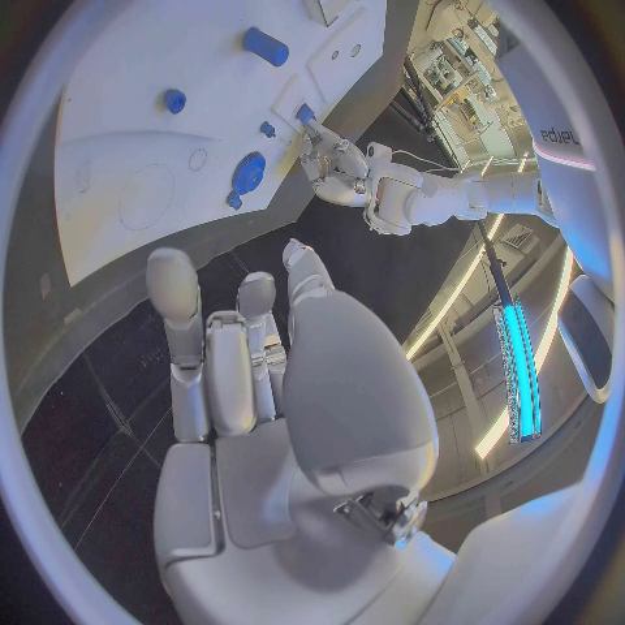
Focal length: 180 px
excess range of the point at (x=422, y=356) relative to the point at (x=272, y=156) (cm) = 242.6
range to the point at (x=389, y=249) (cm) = 101.1
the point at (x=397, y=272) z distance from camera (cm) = 106.1
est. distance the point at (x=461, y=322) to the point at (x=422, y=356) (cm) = 98.2
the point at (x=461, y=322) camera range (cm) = 252.4
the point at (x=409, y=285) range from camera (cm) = 110.2
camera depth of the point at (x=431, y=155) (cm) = 52.8
